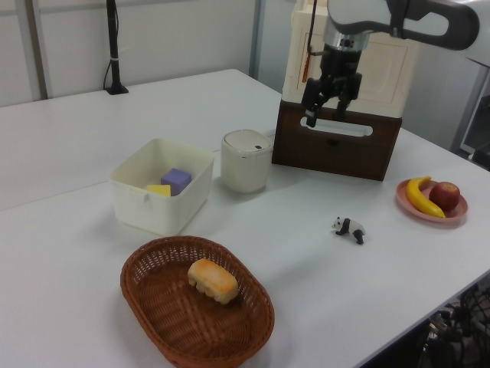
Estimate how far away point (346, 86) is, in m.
0.96
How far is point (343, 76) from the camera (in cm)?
92.0
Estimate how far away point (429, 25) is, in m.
0.65
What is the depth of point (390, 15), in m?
0.69
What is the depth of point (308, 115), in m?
0.97
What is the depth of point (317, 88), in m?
0.92
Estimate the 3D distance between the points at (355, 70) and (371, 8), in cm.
22.5
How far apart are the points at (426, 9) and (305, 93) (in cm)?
32.5
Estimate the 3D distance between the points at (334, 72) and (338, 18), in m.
0.17
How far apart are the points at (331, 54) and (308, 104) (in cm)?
10.6
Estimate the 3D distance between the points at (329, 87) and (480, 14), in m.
0.36
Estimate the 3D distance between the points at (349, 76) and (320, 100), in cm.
7.3
